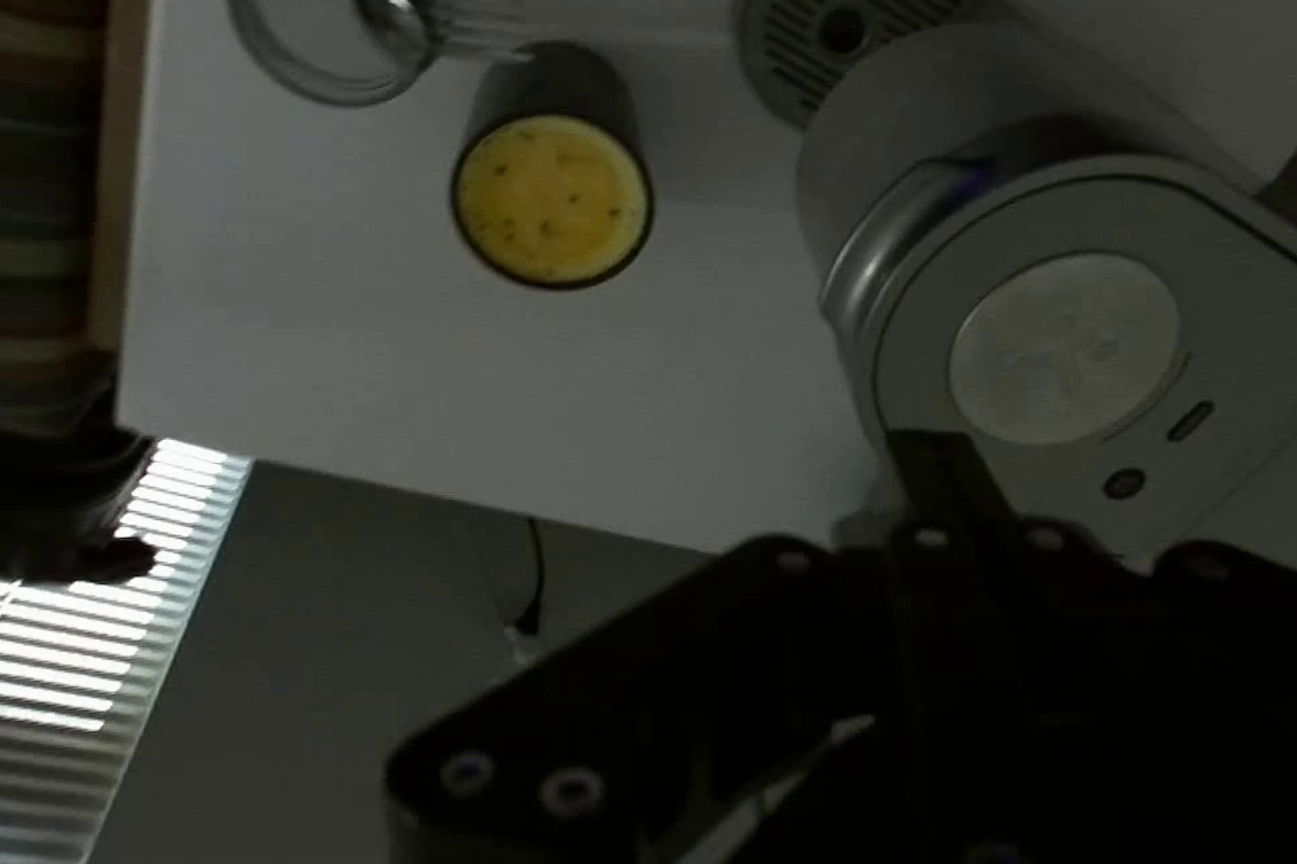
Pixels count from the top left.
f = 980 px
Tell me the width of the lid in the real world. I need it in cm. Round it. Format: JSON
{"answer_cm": 6}
